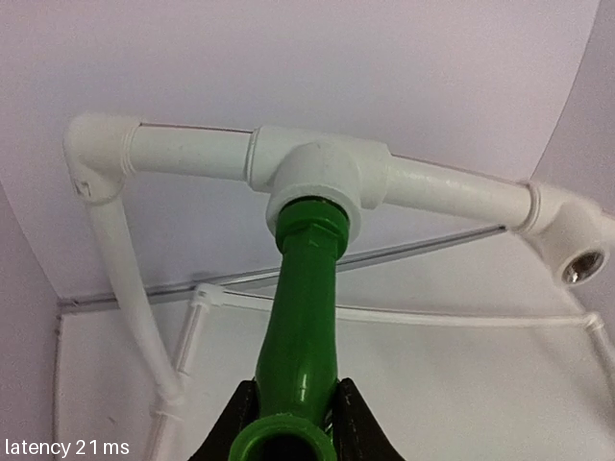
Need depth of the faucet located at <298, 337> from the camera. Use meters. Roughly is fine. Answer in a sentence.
I'd say 0.09 m.
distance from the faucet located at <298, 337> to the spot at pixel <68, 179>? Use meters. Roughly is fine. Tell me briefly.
Somewhere around 0.44 m.
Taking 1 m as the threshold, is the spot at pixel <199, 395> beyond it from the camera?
No
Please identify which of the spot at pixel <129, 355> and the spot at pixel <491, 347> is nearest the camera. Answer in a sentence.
The nearer one is the spot at pixel <129, 355>.
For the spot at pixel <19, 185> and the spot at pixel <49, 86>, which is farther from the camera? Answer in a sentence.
The more distant is the spot at pixel <19, 185>.
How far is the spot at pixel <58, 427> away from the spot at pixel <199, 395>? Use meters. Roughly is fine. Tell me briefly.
About 0.23 m, straight-line.
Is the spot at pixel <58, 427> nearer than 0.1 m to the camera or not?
No
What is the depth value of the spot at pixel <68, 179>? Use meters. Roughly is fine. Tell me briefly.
0.37 m.
